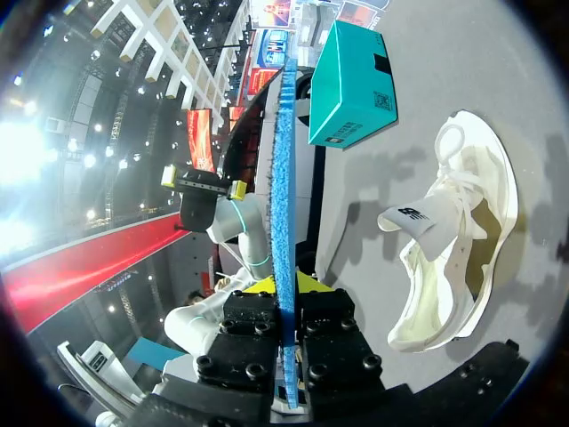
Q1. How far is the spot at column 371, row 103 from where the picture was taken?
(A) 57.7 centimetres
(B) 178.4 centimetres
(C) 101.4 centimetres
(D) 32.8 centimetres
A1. D

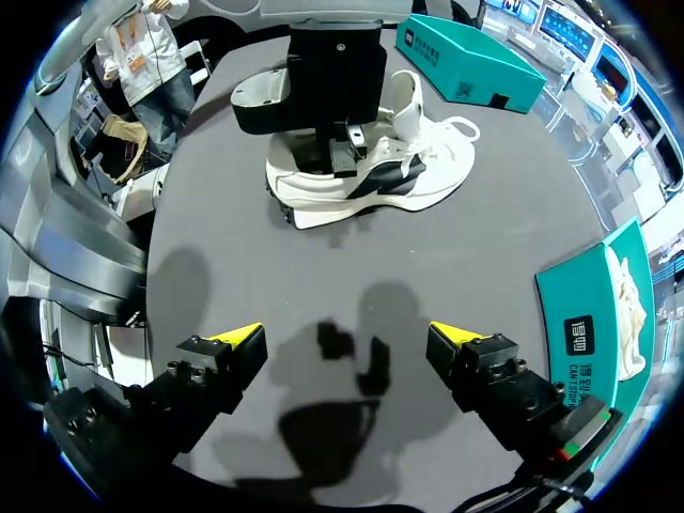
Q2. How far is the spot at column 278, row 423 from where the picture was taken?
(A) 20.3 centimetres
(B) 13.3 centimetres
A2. A

